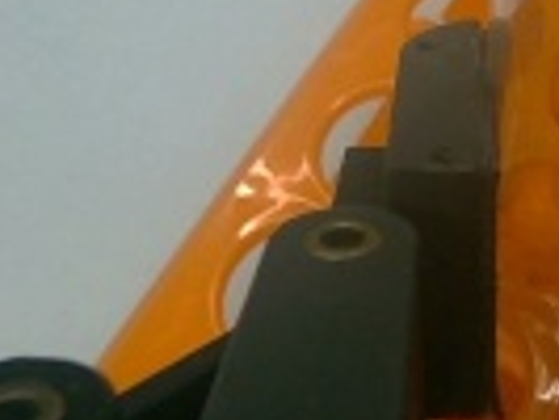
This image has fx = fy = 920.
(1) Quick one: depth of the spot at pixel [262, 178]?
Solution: Roughly 12.5 centimetres from the viewpoint.
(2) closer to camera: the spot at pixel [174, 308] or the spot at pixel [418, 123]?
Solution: The spot at pixel [418, 123] is nearer.
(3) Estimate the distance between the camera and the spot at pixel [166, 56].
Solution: Close to 20.2 centimetres.
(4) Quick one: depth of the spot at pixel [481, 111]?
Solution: Close to 8.4 centimetres.
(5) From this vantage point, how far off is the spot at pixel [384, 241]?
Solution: Somewhere near 7.4 centimetres.
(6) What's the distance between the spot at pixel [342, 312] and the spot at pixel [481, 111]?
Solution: 2.8 centimetres
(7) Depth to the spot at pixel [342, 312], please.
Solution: It's about 6.6 centimetres away.
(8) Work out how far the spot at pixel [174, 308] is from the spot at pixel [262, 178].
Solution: Straight line: 2.0 centimetres.
